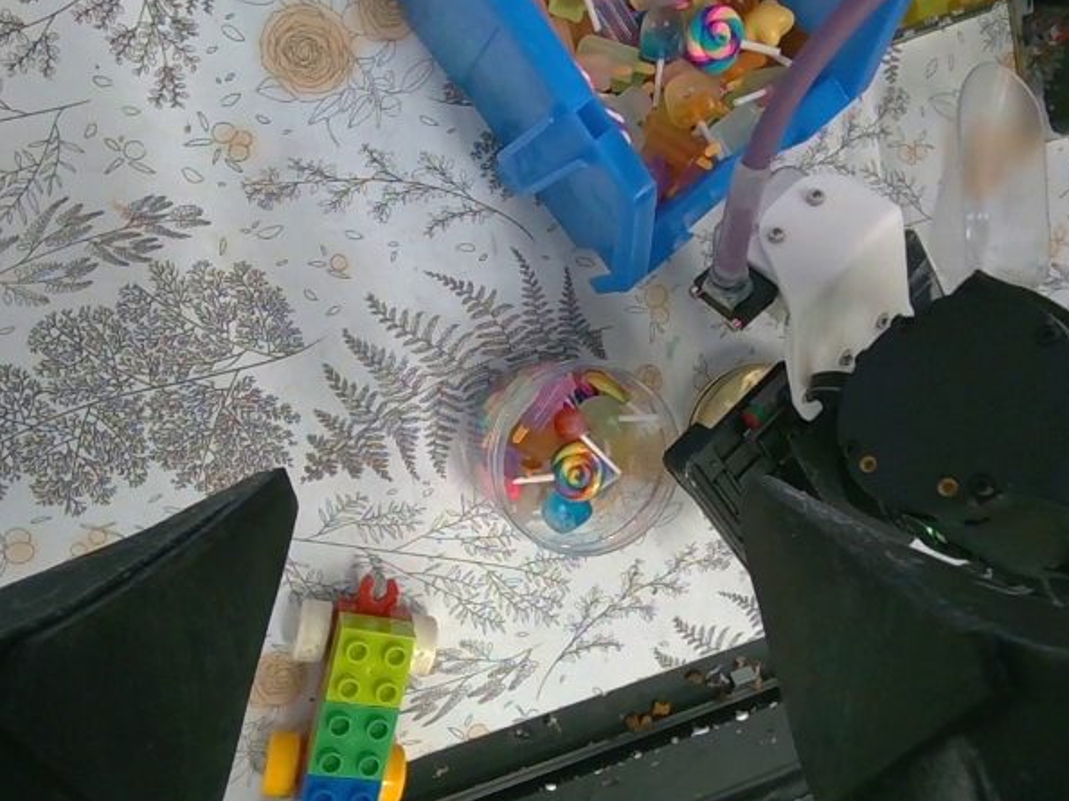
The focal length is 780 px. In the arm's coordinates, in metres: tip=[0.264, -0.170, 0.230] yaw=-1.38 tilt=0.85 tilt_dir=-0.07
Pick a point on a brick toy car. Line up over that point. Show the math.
Brick toy car: at (341, 767)
Going straight down, the gripper lands at: (382, 405)
Error right in the picture ≈ -0.024 m
Error up in the picture ≈ -0.147 m
Picture right, in the arm's axes = (cos(yaw), sin(yaw)) = (cos(-1.38), sin(-1.38)) = (0.190, -0.982)
Picture up, in the arm's axes = (-sin(yaw), cos(yaw)) = (0.982, 0.190)
Move = error right × picture right + error up × picture up = -0.024 × (0.190, -0.982) + (-0.147) × (0.982, 0.190) = (-0.149, -0.004) m
New position = tip + move = (0.264, -0.170) + (-0.149, -0.004) = (0.115, -0.174) m
Length of the move = √((-0.149)² + (-0.004)²) = 0.149 m
Lined up before the move (within 0.02 m)? 0.149 ≥ 0.02, so no
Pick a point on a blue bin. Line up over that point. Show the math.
Blue bin: at (567, 161)
Going straight down, the gripper lands at: (382, 405)
Error right in the picture ≈ 0.056 m
Error up in the picture ≈ 0.095 m
Picture right, in the arm's axes = (cos(yaw), sin(yaw)) = (cos(-1.38), sin(-1.38)) = (0.190, -0.982)
Picture up, in the arm's axes = (-sin(yaw), cos(yaw)) = (0.982, 0.190)
Move = error right × picture right + error up × picture up = 0.056 × (0.190, -0.982) + 0.095 × (0.982, 0.190) = (0.104, -0.037) m
New position = tip + move = (0.264, -0.170) + (0.104, -0.037) = (0.368, -0.207) m
Length of the move = √(0.104² + (-0.037)²) = 0.110 m
Lined up before the move (within 0.02 m)? 0.110 ≥ 0.02, so no
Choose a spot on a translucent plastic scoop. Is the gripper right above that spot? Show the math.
Translucent plastic scoop: at (987, 236)
Going straight down, the gripper lands at: (382, 405)
Error right in the picture ≈ 0.340 m
Error up in the picture ≈ 0.091 m
Picture right, in the arm's axes = (cos(yaw), sin(yaw)) = (cos(-1.38), sin(-1.38)) = (0.190, -0.982)
Picture up, in the arm's axes = (-sin(yaw), cos(yaw)) = (0.982, 0.190)
Move = error right × picture right + error up × picture up = 0.340 × (0.190, -0.982) + 0.091 × (0.982, 0.190) = (0.154, -0.317) m
New position = tip + move = (0.264, -0.170) + (0.154, -0.317) = (0.418, -0.487) m
Length of the move = √(0.154² + (-0.317)²) = 0.352 m
Lined up (within 0.02 m)? 0.352 ≥ 0.02, so no
